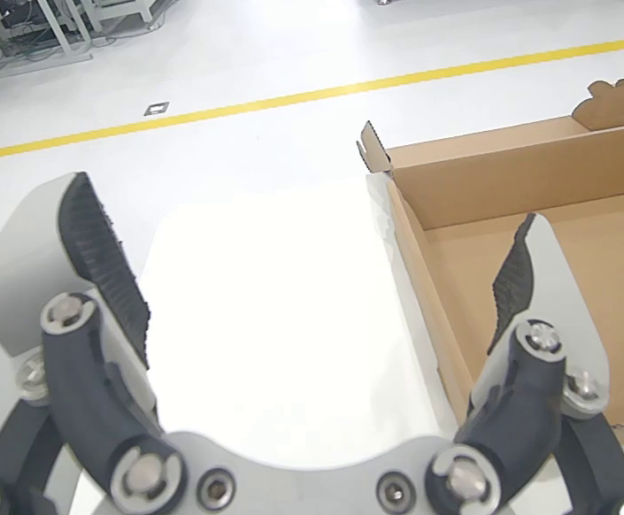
range to point (236, 84) ... 2.222 metres
point (554, 179) depth ... 0.383 metres
point (121, 142) z distance from camera ... 2.028 metres
depth of point (612, 172) ... 0.381 metres
point (14, 37) distance from lens ... 3.321 metres
lens-to-point (362, 193) distance ... 0.453 metres
